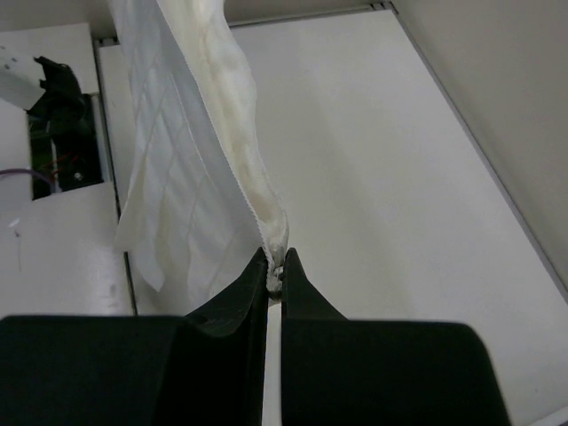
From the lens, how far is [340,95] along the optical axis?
740 millimetres

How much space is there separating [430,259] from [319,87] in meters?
0.417

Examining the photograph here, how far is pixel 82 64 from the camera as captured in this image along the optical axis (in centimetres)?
69.1

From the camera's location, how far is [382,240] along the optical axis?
61.8 centimetres

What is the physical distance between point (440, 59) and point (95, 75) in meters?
0.735

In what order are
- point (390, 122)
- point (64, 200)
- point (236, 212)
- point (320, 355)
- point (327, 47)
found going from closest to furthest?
point (320, 355) → point (236, 212) → point (64, 200) → point (390, 122) → point (327, 47)

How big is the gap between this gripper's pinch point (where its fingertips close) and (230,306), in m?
0.066

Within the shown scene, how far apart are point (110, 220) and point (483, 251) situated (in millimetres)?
655

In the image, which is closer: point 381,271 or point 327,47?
point 381,271

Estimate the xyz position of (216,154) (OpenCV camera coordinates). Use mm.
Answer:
(-35, -26, 160)

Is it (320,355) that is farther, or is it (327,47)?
(327,47)

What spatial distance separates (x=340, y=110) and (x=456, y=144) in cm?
25.3

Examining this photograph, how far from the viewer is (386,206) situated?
64.6cm

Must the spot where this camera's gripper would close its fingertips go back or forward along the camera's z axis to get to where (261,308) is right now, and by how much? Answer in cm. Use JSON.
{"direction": "back", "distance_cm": 6.5}

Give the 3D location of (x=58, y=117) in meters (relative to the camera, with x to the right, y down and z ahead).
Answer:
(-0.359, -0.143, 0.529)

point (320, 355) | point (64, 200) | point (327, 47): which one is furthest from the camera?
point (327, 47)

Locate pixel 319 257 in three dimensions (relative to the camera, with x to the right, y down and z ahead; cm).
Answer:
(4.7, 8.0, 59.2)

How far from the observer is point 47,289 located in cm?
52.2

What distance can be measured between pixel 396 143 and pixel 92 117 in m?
0.591

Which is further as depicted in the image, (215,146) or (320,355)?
(215,146)

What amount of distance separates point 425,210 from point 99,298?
22.54 inches

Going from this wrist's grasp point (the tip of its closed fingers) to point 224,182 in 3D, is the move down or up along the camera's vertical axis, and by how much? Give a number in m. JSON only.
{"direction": "up", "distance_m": 0.032}

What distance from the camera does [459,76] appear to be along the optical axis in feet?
2.424

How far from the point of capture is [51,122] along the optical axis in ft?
1.746

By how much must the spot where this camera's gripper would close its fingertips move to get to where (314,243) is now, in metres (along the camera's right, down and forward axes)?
(0.045, 0.038, 0.451)

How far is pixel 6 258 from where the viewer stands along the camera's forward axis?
0.533 meters

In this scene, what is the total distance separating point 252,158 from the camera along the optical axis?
15.3cm
